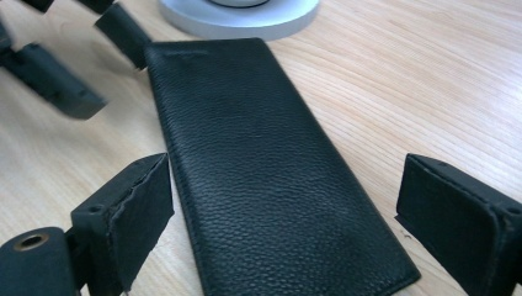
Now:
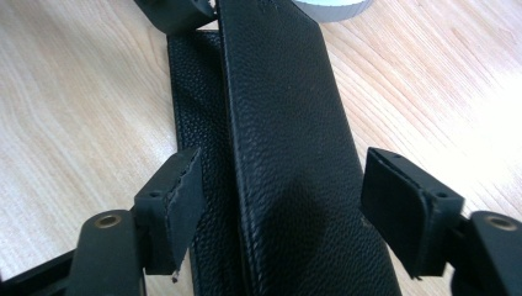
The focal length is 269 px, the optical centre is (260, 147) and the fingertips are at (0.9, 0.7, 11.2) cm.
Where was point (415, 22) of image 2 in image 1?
[355, 23]
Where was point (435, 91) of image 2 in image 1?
[387, 66]
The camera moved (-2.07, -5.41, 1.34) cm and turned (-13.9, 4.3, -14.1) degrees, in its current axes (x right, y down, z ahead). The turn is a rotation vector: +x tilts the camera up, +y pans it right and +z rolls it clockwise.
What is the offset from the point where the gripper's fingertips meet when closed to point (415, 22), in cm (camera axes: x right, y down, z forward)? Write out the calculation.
Same point in image 1: (355, 23)
Lens distortion: small
With the camera's turn undone = (355, 23) rotated by (13.9, -4.3, 14.1) degrees = (384, -32)
Disparity in y = -32 - 22 = -54 px
Pixels from centre = -32 - 147 = -179 px
Depth = (focal length * move down - pixels from centre * move ahead) / disparity = (269 * (-5.41) - (-179) * 1.34) / (-54) = (-1455.29 - (-239.86)) / (-54) = -1215.43 / (-54) = 22.5 cm
Right of the camera ~ 13.1 cm
Down from the camera ~ -10.6 cm
Offset = (right, down, depth) - fingertips = (13.1, -10.6, 22.5) - (0.9, 0.7, 11.2) = (12.2, -11.3, 11.3) cm
Between the fingers? no
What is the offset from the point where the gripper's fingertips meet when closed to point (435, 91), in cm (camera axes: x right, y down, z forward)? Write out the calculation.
Same point in image 1: (387, 66)
Lens distortion: small
With the camera's turn undone = (387, 66) rotated by (13.9, -4.3, 14.1) degrees = (398, 28)
Disparity in y = 28 - 91 = -63 px
Pixels from centre = 28 - 147 = -119 px
Depth = (focal length * move down - pixels from centre * move ahead) / disparity = (269 * (-5.41) - (-119) * 1.34) / (-63) = (-1455.29 - (-159.46)) / (-63) = -1295.83 / (-63) = 20.6 cm
Right of the camera = (x - centre x) * depth / focal length = (435 - 260) * 20.6 / 269 = 13.4 cm
Down from the camera = (y - centre y) * depth / focal length = (91 - 147) * 20.6 / 269 = -4.3 cm
Offset = (right, down, depth) - fingertips = (13.4, -4.3, 20.6) - (0.9, 0.7, 11.2) = (12.5, -5.0, 9.4) cm
Between the fingers? no
